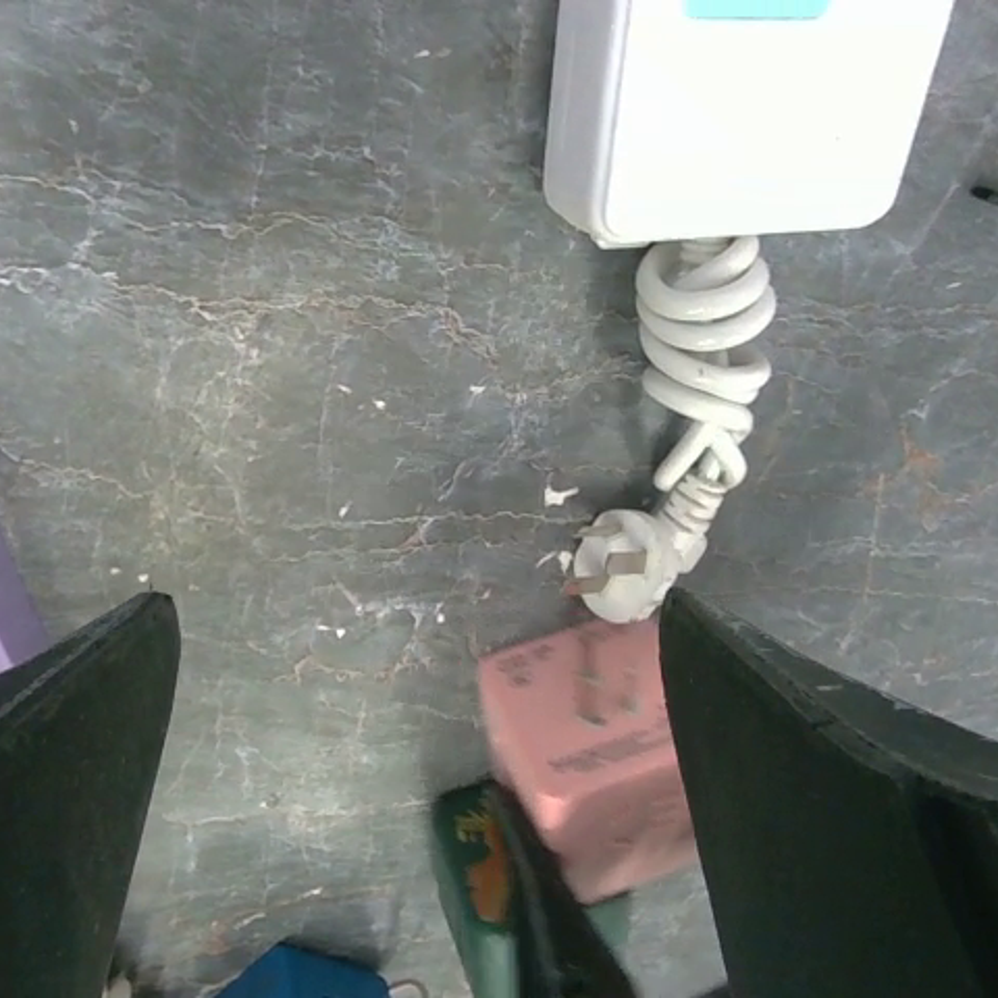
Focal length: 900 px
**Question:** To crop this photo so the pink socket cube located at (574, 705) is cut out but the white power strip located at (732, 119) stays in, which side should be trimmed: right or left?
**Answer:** left

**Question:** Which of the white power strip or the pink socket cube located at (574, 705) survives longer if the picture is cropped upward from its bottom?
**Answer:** the white power strip

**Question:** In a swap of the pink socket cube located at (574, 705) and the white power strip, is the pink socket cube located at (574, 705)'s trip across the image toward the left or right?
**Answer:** right

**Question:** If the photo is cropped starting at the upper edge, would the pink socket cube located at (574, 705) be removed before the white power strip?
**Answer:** no

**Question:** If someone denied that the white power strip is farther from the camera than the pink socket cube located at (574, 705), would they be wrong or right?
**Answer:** right

